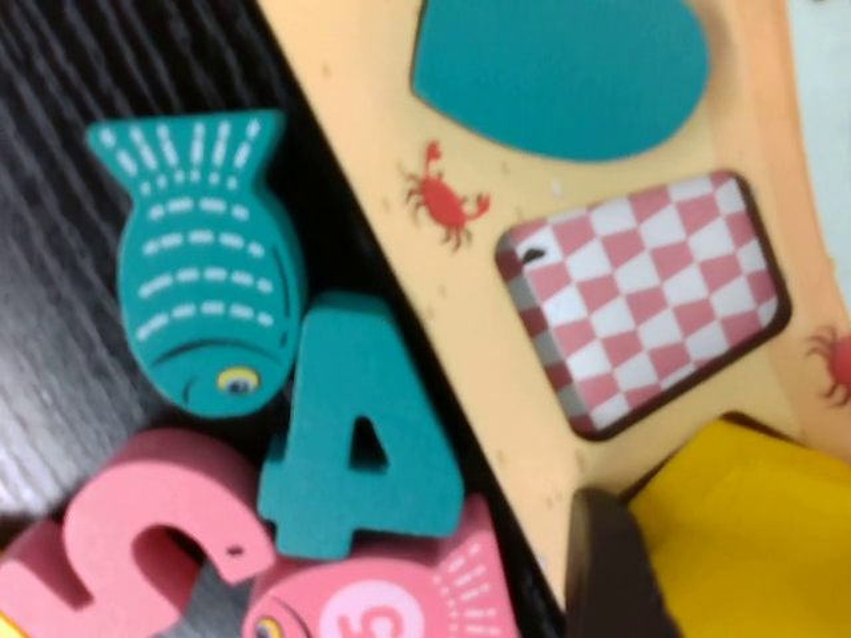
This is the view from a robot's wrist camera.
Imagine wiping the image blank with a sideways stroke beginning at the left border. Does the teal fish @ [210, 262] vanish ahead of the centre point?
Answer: Yes
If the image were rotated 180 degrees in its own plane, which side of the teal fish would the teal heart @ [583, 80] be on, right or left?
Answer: Left
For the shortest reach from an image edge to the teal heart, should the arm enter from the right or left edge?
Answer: Right
